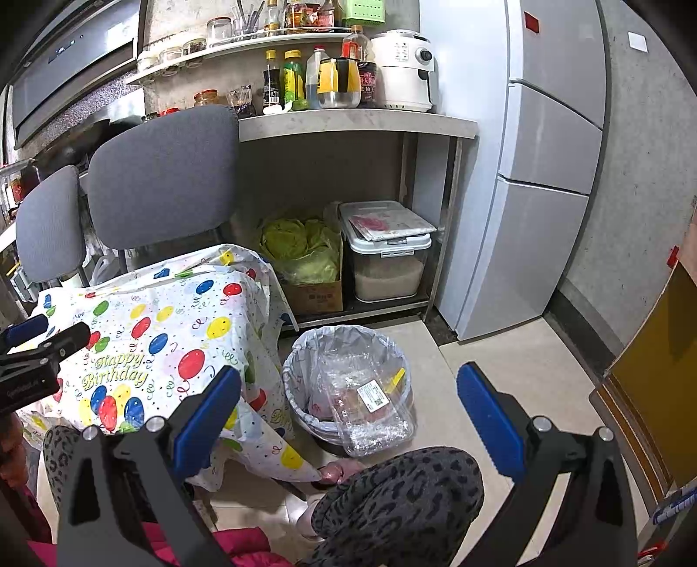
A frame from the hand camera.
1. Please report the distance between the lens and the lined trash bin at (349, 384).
around 51.4 cm
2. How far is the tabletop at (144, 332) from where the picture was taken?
around 35.8 cm
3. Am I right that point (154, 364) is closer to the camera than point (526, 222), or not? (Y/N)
Y
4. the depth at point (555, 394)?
around 70.4 cm
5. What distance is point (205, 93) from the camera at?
around 60.6 cm
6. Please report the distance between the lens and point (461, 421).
around 68.5 cm
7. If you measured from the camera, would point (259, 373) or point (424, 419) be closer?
point (259, 373)
